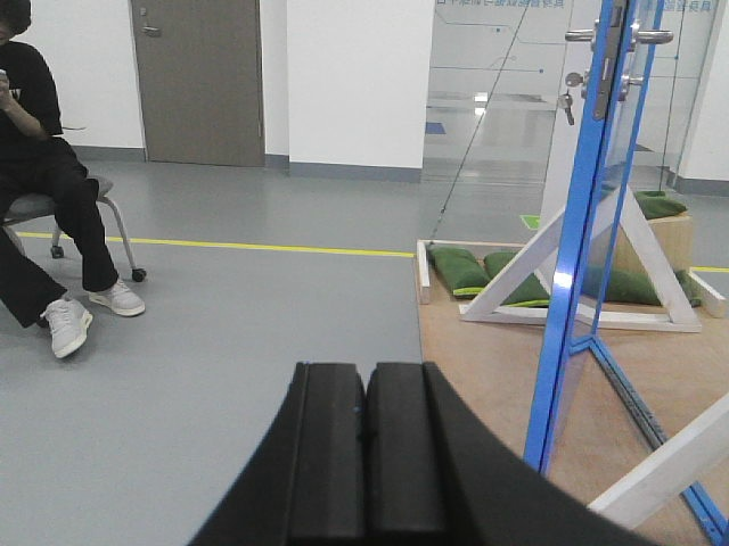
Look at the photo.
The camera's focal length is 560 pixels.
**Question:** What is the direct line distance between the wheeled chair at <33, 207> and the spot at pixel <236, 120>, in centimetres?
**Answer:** 248.9 centimetres

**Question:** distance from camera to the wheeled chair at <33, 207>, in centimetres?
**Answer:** 193.9 centimetres

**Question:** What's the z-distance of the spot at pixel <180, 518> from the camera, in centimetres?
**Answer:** 124.7 centimetres

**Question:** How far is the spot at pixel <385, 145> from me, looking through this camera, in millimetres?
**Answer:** 4020 millimetres

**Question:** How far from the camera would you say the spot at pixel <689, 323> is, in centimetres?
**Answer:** 207.7 centimetres

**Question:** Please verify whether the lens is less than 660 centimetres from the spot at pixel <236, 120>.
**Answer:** yes

